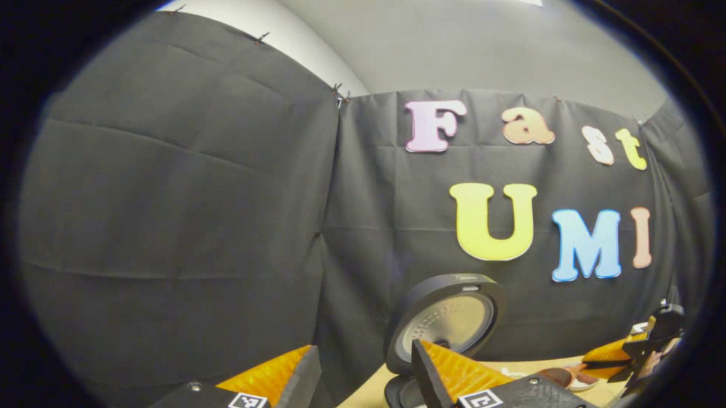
So how far away from us is the surface at (357, 330) in this picture, in m?
0.834 metres

How long would a straight line from the surface at (329, 56) to the surface at (287, 79) be, in m?
1.750 metres

Tell me the distance from the viewpoint to the surface at (334, 160). Give it in m.
1.130 metres

How far does the surface at (380, 295) sit from the surface at (357, 330), in m?
0.207 metres

